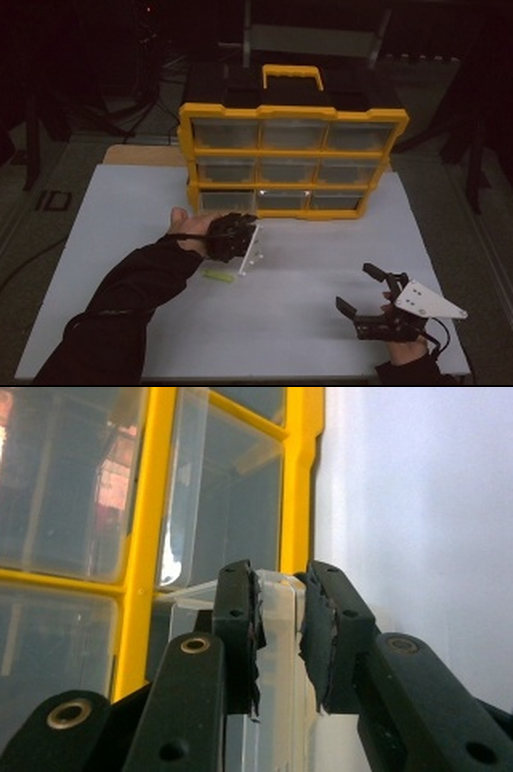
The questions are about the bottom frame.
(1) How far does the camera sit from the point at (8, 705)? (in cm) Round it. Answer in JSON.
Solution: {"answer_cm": 13}
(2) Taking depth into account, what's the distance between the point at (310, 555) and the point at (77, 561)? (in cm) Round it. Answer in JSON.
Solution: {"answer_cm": 14}
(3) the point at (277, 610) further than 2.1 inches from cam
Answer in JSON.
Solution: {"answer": true}
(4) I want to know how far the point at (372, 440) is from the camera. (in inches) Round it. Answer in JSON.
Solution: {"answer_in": 8}
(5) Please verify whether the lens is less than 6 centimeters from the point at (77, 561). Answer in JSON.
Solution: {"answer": false}
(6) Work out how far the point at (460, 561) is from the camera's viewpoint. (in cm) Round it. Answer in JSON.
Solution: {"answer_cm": 16}
